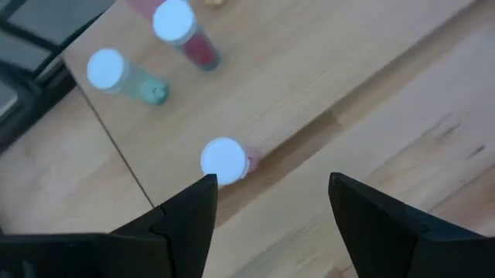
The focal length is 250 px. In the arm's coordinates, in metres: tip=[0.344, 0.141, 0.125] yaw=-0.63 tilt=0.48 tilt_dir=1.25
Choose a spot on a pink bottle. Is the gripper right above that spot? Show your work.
Pink bottle: at (226, 161)
Spot straight below the gripper: (282, 175)
Gap right in the image ≈ -0.027 m
Gap up in the image ≈ 0.011 m
Image right, in the arm's axes = (cos(yaw), sin(yaw)) = (cos(-0.63), sin(-0.63)) = (0.808, -0.589)
Image up, in the arm's axes = (-sin(yaw), cos(yaw)) = (0.589, 0.808)
Move = gap right · image right + gap up · image up = -0.027 · (0.808, -0.589) + 0.011 · (0.589, 0.808) = (-0.015, 0.025) m
Target = tip + move = (0.344, 0.141) + (-0.015, 0.025) = (0.329, 0.166) m
Distance to move = √((-0.015)² + 0.025²) = 0.029 m
Lined up (within 0.02 m)? 0.029 ≥ 0.02, so no
